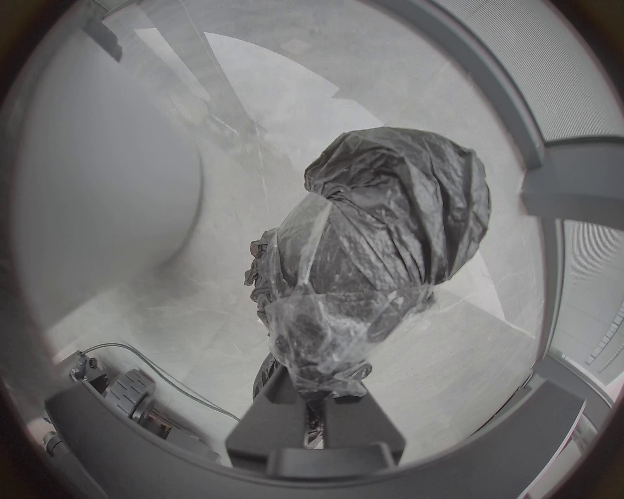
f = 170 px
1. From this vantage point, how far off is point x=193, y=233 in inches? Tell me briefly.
Along the camera's viewing axis, point x=193, y=233 is 6.7 inches out.
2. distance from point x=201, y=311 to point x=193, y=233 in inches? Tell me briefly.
The direct distance between point x=201, y=311 and point x=193, y=233 works out to 3.9 inches.
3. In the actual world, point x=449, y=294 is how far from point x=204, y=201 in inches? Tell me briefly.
Taking depth into account, point x=449, y=294 and point x=204, y=201 are 13.6 inches apart.
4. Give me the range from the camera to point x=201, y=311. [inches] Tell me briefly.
Point x=201, y=311 has a depth from the camera of 7.4 inches.
